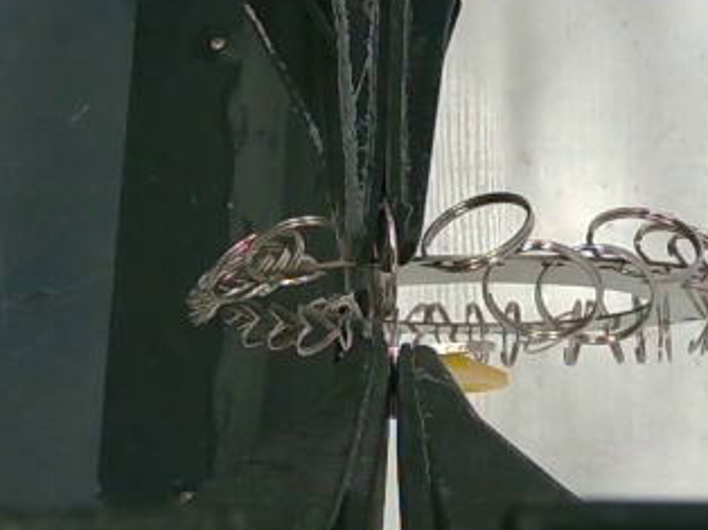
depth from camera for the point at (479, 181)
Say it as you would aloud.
Four hundred twenty-eight millimetres
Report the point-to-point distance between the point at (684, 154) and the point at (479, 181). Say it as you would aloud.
Ninety-six millimetres
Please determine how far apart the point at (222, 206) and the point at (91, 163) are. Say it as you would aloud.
Ninety millimetres
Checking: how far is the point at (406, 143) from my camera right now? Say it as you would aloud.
One hundred fifty millimetres
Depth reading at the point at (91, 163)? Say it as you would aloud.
Five hundred twelve millimetres
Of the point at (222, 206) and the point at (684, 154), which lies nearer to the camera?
The point at (684, 154)
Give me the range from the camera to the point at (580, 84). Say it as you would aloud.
Four hundred sixteen millimetres
